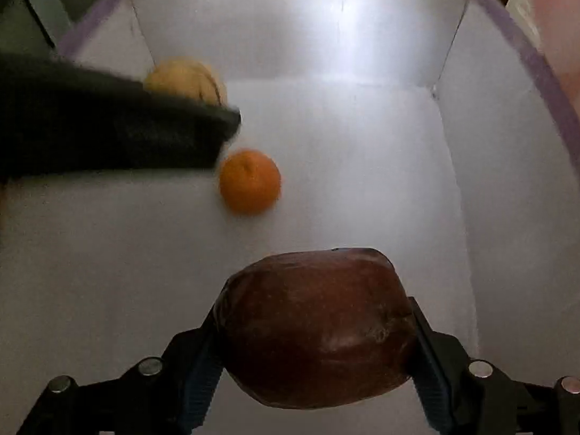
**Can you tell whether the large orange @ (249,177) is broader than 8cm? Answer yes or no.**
No

